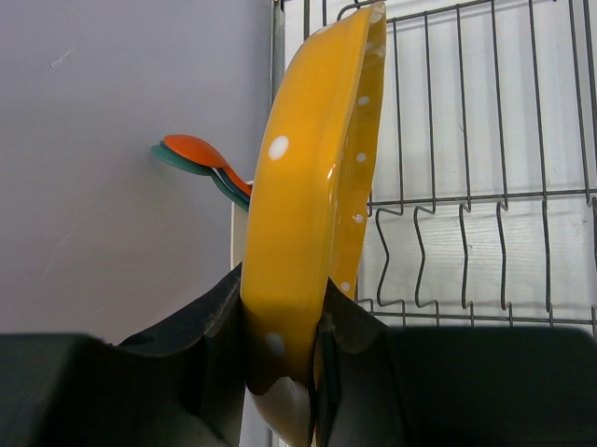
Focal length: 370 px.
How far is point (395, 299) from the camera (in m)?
0.367
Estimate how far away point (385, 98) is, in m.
0.389
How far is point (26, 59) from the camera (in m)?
0.182
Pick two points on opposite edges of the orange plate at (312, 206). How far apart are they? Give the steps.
Actual span ≈ 9.4 cm
Edge pixels: (283, 375), (336, 22)
Span in pixels = √((336 − 283)² + (375 − 22)²) = 357 px
